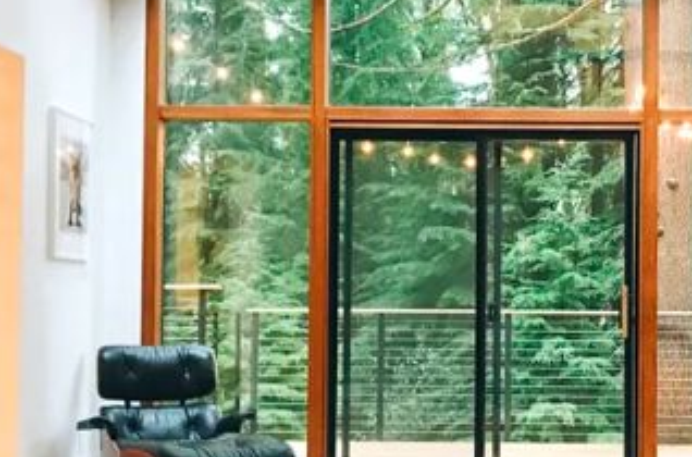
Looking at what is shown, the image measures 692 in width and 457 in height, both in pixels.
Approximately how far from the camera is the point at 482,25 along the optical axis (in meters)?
7.39

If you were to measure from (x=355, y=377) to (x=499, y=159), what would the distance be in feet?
4.39

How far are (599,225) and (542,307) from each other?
1.69 ft

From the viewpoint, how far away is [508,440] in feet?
24.0

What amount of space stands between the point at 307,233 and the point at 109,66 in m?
1.35

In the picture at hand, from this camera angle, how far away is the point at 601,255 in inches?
288

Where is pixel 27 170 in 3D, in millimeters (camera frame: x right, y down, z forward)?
(-1378, -249, 6432)

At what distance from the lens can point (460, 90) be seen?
738 centimetres

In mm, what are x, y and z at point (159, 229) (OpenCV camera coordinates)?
(-954, 7, 7568)

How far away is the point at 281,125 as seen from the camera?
7.51 metres

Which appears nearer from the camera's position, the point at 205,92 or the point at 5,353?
the point at 5,353

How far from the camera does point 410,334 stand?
291 inches

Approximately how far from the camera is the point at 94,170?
24.3 ft

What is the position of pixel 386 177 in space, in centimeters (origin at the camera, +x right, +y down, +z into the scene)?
(21, -26, 747)

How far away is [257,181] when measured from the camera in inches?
296

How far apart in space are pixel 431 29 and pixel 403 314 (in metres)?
1.47

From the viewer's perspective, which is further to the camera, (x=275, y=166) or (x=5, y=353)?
(x=275, y=166)

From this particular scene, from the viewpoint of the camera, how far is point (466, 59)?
738 centimetres

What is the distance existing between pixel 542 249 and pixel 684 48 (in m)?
1.26

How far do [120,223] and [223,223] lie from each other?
52 centimetres
